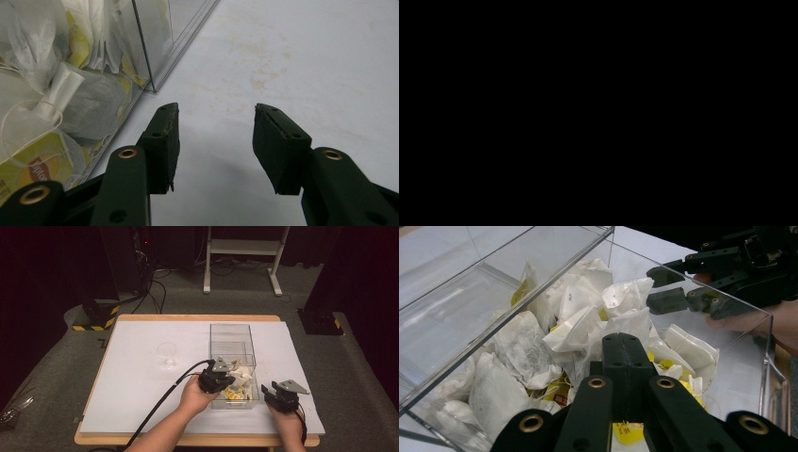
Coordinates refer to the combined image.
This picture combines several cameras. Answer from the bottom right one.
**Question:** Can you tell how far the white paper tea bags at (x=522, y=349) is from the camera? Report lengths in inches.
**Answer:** 5

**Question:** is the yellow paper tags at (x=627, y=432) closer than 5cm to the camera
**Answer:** No.

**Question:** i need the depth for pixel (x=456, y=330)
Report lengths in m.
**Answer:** 0.21

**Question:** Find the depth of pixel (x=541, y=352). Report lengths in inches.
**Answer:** 5

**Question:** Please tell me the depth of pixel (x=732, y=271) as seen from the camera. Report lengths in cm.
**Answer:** 20

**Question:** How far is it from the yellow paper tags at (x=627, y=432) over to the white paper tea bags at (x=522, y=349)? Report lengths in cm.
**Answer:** 8

